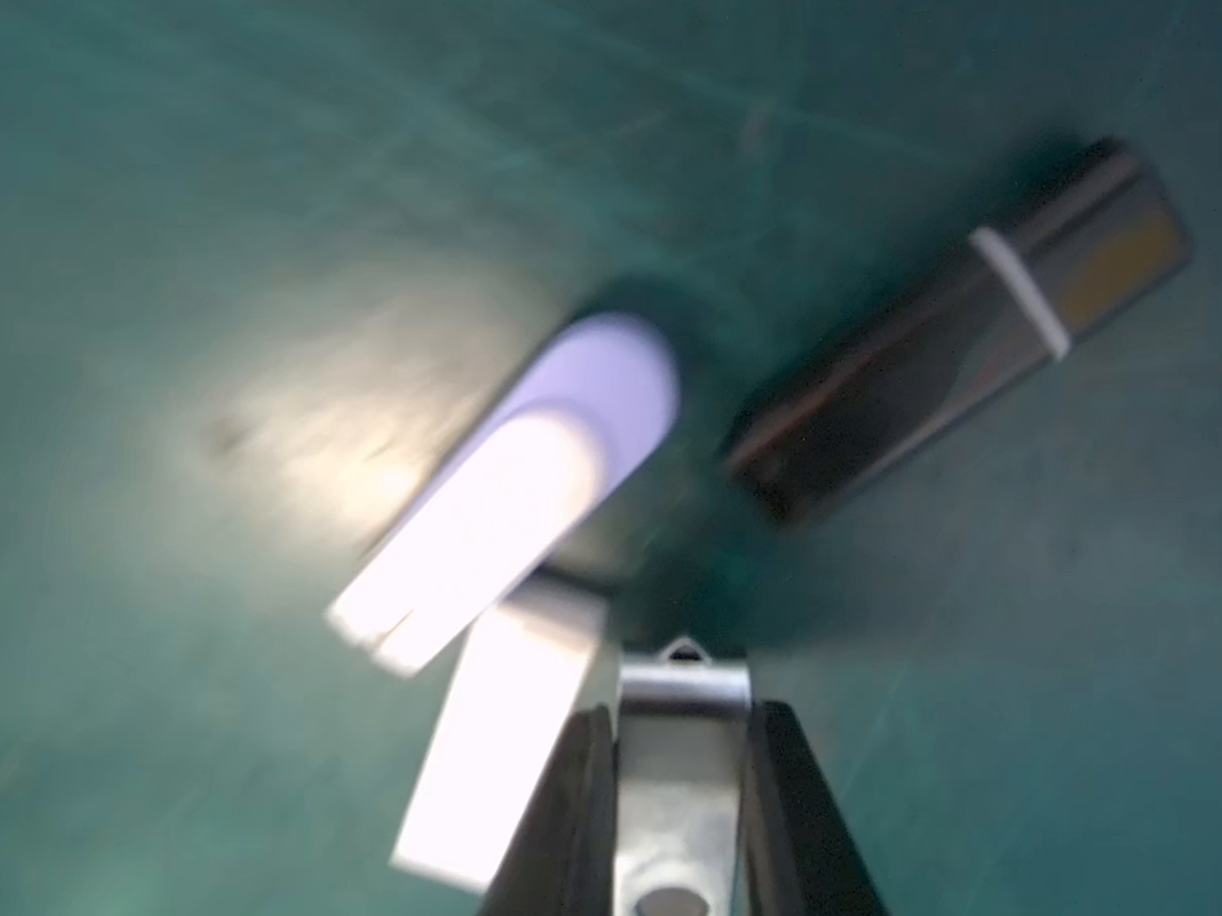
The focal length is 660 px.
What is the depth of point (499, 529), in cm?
9.4
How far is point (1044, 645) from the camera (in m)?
0.105
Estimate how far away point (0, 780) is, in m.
0.128
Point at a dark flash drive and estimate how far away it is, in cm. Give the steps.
Pixel: (996, 317)
Edges: (914, 287), (995, 393)
Size in the image = √((995 - 914)² + (393 - 287)²) = 133 px
True size ≈ 1.6 cm
Distance from the camera = focal length × true size / size in the image = 660 × 1.6 / 133 = 7.9 cm
